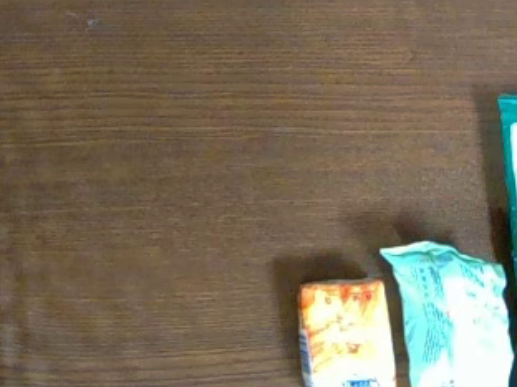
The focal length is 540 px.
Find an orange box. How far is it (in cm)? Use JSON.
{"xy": [345, 331], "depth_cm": 33.5}
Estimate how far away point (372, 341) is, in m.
0.335
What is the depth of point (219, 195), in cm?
36.3
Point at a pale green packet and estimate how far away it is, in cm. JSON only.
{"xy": [456, 321], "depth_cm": 32.0}
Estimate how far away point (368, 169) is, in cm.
37.0
